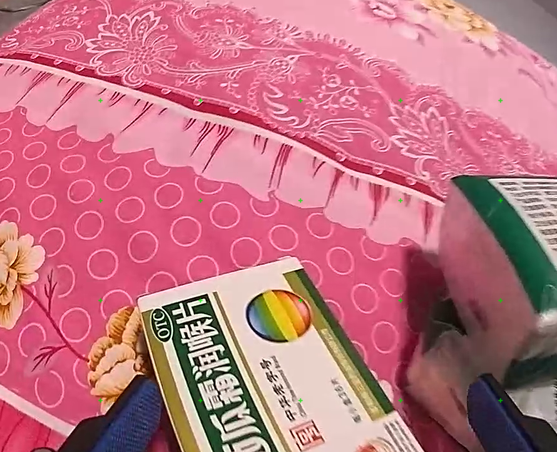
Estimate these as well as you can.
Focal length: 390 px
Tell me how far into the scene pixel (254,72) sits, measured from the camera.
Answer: 25.3 cm.
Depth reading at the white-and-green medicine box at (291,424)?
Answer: 10.2 cm.
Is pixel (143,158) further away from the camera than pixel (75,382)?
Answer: Yes.
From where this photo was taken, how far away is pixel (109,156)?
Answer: 19.2 cm.
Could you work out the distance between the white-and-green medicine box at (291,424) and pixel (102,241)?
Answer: 11.8 cm.
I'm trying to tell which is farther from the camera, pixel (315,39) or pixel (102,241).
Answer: Pixel (315,39).
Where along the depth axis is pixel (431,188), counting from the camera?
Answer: 23.1 cm.
